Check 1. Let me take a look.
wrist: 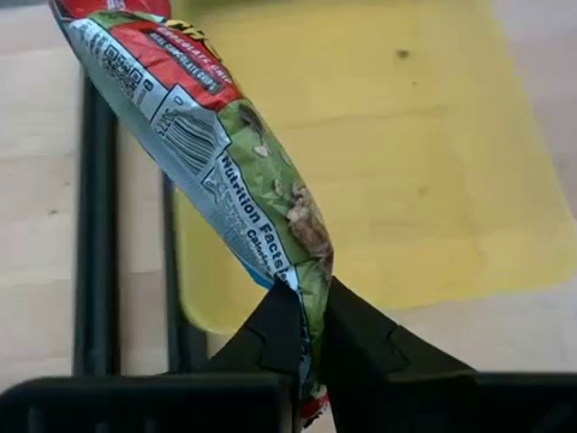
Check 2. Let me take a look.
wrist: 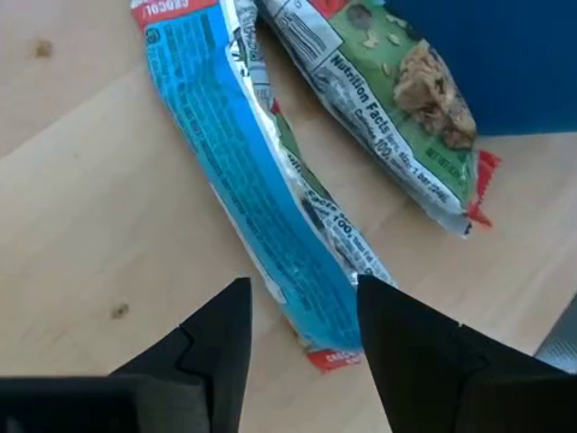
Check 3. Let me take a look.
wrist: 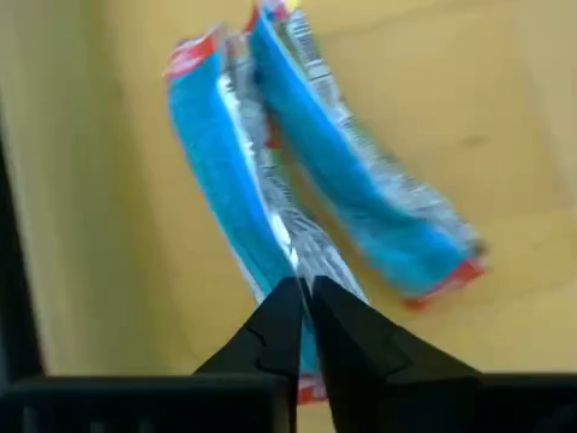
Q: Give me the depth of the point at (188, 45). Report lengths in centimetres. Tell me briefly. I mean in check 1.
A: Looks like 10 centimeters.
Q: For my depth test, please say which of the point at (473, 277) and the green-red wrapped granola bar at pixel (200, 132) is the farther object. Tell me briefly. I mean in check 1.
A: The farther one is the point at (473, 277).
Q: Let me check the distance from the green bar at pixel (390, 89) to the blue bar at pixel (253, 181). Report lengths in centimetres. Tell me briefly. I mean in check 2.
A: approx 5 centimeters
